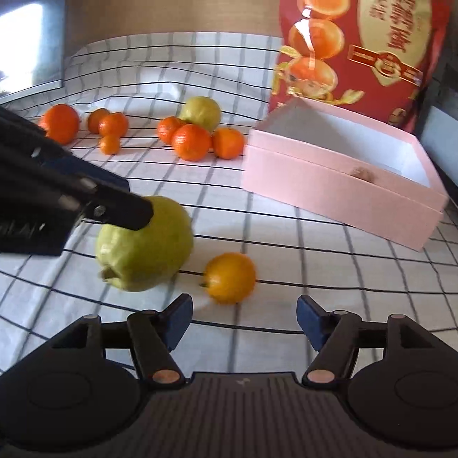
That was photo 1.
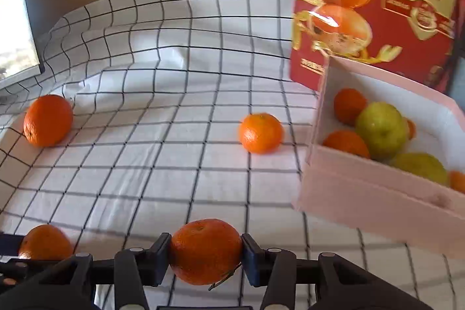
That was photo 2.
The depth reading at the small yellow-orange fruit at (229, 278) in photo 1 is 6.2 inches.
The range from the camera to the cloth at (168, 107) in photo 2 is 12.7 inches.
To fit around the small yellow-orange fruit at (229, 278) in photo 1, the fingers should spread 1.3 inches.
